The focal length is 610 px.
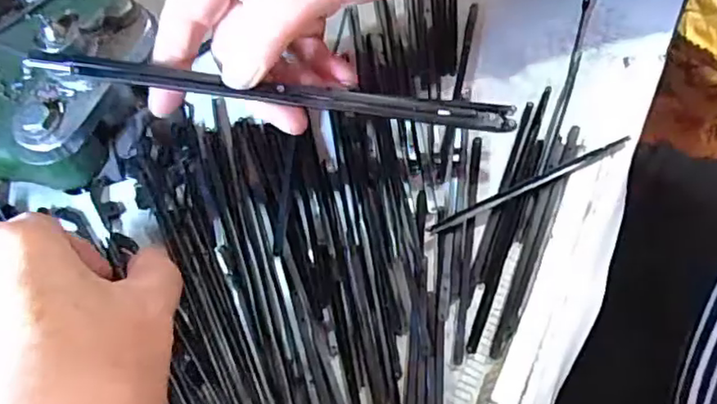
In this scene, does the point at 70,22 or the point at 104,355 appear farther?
the point at 70,22

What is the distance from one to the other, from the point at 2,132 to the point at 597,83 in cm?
26.7

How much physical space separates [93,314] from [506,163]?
0.177 meters

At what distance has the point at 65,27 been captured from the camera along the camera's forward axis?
24.0 centimetres

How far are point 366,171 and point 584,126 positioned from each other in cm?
10.0

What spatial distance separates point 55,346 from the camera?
15.8 centimetres

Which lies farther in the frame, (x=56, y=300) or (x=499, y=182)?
(x=499, y=182)

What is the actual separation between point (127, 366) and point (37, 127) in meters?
0.127

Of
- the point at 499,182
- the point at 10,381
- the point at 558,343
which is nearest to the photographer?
the point at 10,381

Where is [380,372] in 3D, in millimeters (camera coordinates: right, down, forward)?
(8, 66, 238)

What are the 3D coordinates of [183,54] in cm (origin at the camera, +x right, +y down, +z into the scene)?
(-6.8, -5.7, 23.7)

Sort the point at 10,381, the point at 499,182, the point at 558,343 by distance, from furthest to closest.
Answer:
the point at 499,182 → the point at 558,343 → the point at 10,381

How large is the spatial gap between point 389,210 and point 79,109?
5.34 inches

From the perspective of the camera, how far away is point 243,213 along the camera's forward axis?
263 mm

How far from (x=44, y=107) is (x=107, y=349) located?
0.420ft

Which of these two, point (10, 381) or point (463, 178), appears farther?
point (463, 178)

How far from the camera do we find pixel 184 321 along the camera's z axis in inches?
9.58

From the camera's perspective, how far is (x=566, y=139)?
27.4 cm

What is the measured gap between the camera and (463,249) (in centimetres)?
25.5

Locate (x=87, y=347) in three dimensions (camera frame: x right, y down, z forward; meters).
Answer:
(-0.073, 0.039, 0.163)

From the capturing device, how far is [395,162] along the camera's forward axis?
27.4 cm

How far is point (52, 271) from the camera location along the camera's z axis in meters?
0.173

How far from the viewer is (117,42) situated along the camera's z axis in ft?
0.877
